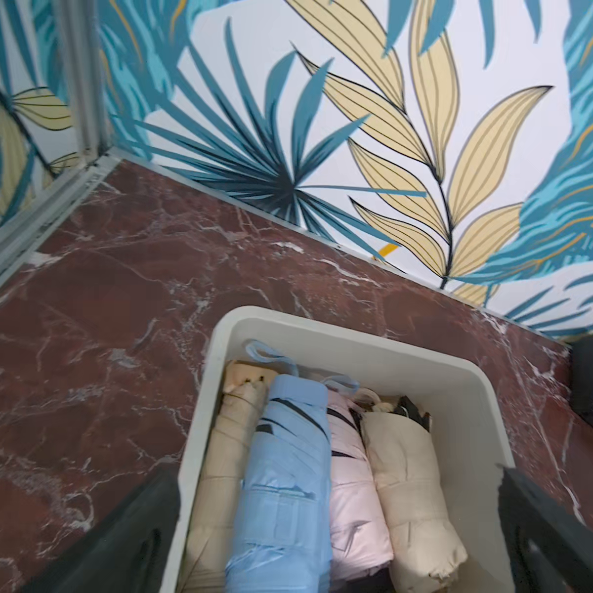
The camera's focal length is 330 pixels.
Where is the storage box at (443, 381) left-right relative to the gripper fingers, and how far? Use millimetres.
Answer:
123 mm to the right
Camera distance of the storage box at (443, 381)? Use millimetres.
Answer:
378 mm
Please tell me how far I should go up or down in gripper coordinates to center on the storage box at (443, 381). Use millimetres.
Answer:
165 mm down
